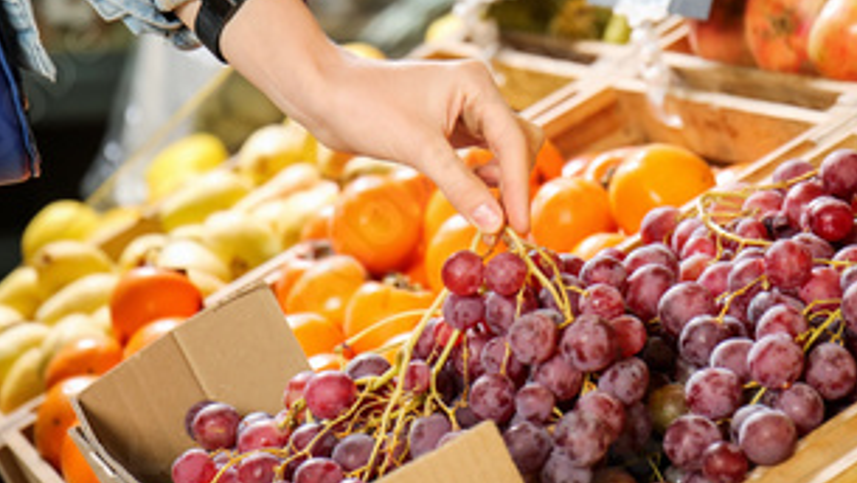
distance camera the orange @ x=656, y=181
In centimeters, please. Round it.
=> The camera is 151 centimeters from the orange @ x=656, y=181.
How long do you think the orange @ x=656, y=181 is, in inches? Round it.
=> It's about 3 inches long.
